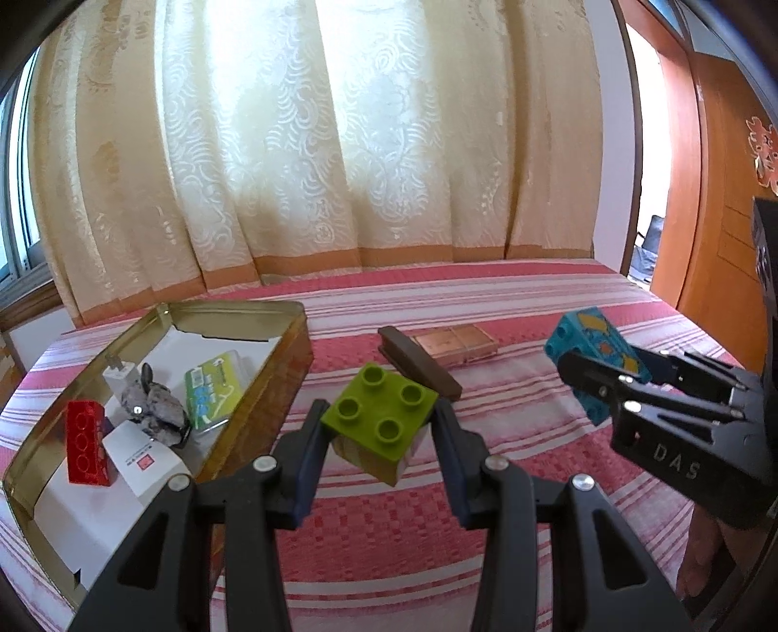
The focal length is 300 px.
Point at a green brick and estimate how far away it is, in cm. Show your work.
Position in the image: (380, 413)
Endpoints: (338, 397), (419, 442)
Span in pixels = sqrt((419 - 338)^2 + (442 - 397)^2) = 93 px
Actual span: about 3.2 cm
Depth = focal length * actual span / span in pixels = 300 * 3.2 / 93 = 10.3 cm
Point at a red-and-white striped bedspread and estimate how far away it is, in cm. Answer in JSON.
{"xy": [486, 311], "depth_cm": 33.4}
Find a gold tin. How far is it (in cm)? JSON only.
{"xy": [287, 336], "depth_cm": 21.0}
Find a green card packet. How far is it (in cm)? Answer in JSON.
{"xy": [214, 394], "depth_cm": 18.0}
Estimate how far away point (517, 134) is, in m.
0.361
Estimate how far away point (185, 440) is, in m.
0.151
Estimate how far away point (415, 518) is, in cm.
14.0
